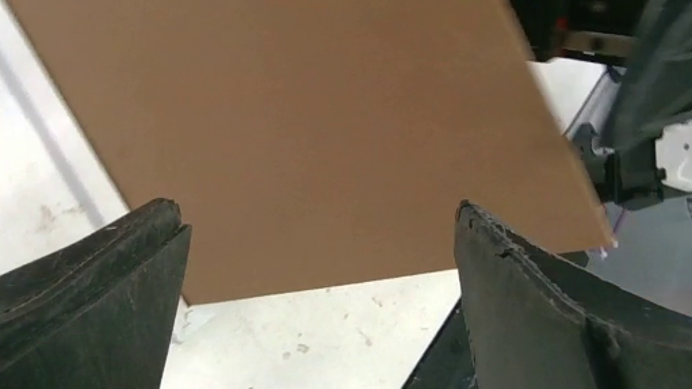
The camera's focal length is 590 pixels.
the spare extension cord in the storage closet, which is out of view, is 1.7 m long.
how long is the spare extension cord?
1.7 m
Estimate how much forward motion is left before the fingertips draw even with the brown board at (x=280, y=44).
0.126 metres forward.
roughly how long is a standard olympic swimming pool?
50 metres
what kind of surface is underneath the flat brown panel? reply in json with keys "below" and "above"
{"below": "white marked surface", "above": "brown panel"}
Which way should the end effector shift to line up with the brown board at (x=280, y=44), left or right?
Left, that's it.
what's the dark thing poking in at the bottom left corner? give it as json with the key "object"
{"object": "gripper finger"}
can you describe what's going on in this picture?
a flat brown panel sits between two dark gripper fingers, above a white surface with some marks and smudges. on the right there's some dark, partly blurry equipment and a grey area.
